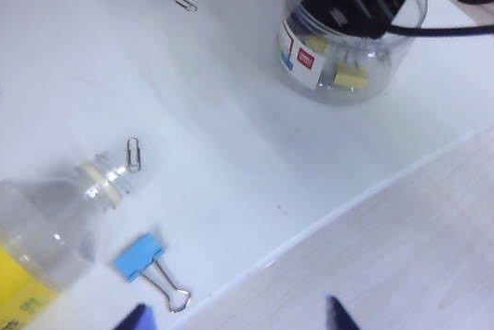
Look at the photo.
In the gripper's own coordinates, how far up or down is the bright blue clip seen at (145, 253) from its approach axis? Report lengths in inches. 3.9 in down
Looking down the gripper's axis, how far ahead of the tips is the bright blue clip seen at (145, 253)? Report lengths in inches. 4.8 in
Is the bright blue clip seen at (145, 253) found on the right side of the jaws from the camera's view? No
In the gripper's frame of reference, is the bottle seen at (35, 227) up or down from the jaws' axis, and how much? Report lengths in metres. 0.058 m down
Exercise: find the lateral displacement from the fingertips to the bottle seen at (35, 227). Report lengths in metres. 0.112 m to the left
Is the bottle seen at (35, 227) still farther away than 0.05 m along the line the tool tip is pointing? Yes
